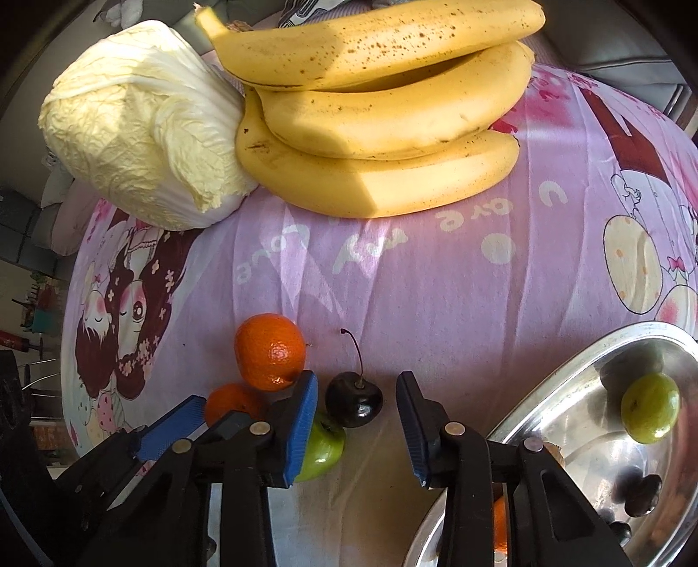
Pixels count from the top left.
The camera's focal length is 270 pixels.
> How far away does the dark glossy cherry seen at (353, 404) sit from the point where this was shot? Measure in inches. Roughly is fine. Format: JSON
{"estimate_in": 5}
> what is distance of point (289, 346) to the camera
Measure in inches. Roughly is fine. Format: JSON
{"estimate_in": 5}
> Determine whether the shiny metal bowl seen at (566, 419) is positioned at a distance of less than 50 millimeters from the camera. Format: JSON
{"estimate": false}
